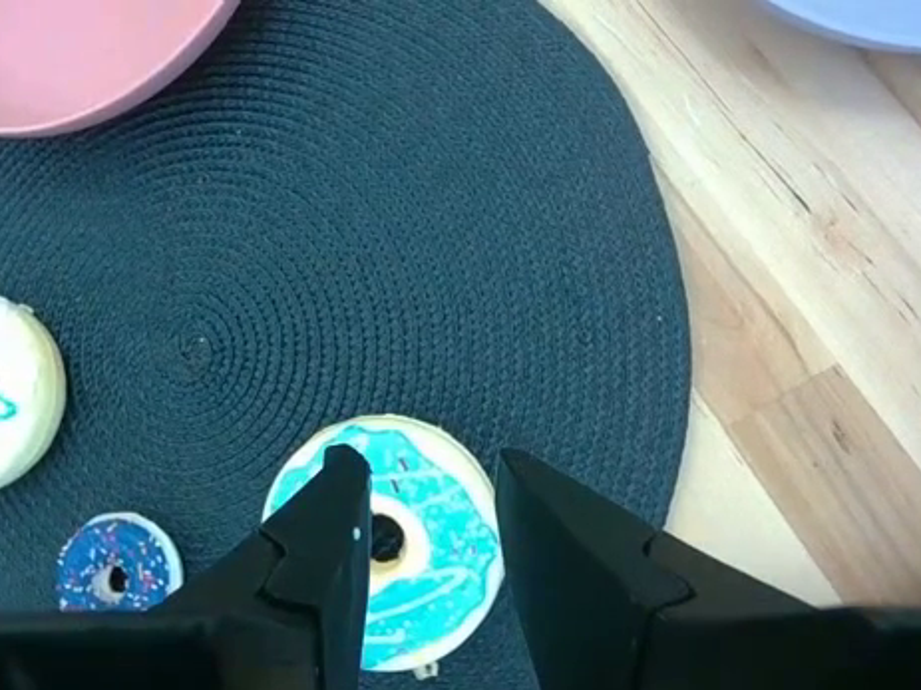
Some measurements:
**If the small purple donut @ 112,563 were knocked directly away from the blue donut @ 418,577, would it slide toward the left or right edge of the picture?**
left

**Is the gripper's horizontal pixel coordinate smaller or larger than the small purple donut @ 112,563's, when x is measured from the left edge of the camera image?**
larger

